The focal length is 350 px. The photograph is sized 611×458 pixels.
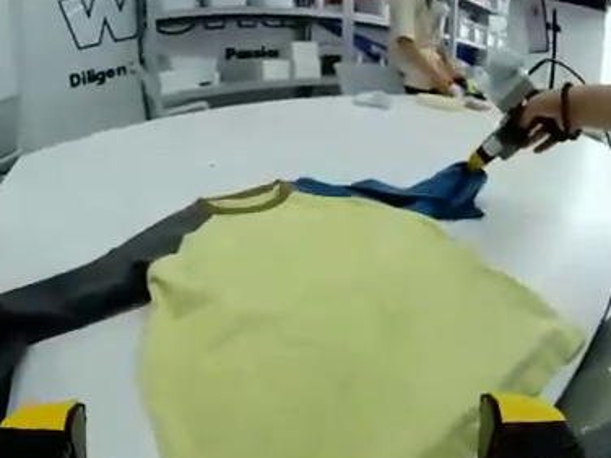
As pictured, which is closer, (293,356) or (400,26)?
(293,356)

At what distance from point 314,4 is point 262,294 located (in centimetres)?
281.5

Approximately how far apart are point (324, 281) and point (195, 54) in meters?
2.721

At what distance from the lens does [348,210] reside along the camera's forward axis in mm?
444

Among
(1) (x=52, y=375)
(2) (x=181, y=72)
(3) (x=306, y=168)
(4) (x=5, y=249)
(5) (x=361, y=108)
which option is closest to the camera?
(1) (x=52, y=375)

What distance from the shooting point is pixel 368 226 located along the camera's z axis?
40.9cm

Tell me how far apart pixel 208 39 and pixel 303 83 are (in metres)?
0.882

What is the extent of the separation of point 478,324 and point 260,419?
199 millimetres

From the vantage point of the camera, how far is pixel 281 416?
0.640 ft

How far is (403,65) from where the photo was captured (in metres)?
1.562

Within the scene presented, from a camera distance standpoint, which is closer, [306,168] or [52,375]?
[52,375]

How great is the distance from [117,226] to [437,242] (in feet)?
1.315

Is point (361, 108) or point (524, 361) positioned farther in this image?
point (361, 108)

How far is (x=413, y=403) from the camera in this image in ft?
0.666

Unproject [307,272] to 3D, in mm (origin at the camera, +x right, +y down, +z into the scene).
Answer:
(2, 41, 330)

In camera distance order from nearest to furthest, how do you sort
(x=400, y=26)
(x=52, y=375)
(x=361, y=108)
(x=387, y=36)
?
(x=52, y=375) < (x=361, y=108) < (x=400, y=26) < (x=387, y=36)

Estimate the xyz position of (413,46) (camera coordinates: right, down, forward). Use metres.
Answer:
(0.539, -0.896, 1.464)

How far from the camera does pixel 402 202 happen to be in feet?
1.552

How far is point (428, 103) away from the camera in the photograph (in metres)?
1.347

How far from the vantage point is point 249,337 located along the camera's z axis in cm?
25.4

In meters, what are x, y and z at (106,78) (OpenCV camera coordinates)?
(-1.468, -1.163, 2.108)

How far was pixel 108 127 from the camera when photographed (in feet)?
7.407

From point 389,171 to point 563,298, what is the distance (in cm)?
36.3
